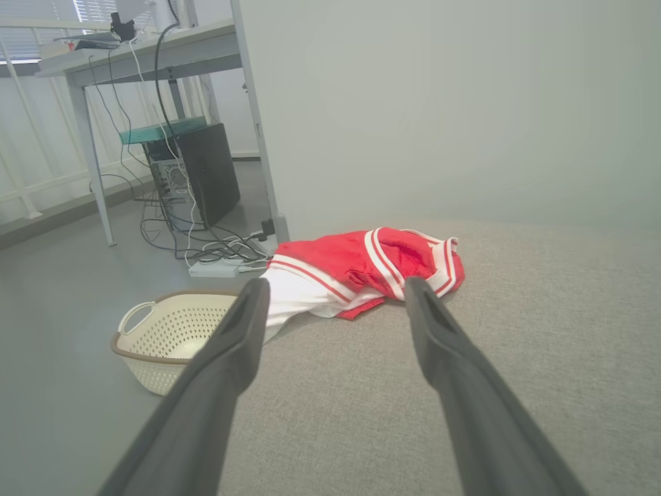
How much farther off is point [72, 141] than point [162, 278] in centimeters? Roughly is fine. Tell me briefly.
by 62 cm
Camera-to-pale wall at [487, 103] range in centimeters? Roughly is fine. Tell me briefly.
I'd say 67 cm.
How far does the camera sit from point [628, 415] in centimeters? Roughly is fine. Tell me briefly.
Point [628, 415] sits about 20 cm away.
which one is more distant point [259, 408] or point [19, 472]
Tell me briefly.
Point [19, 472] is more distant.
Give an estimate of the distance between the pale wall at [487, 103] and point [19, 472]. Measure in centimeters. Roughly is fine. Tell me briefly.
That's roughly 113 cm.
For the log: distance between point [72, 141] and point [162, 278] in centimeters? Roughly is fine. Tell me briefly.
About 125 cm.
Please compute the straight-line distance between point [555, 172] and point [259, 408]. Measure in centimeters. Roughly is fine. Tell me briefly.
Just about 71 cm.
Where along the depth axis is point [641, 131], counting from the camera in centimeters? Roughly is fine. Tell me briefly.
The depth is 58 cm.
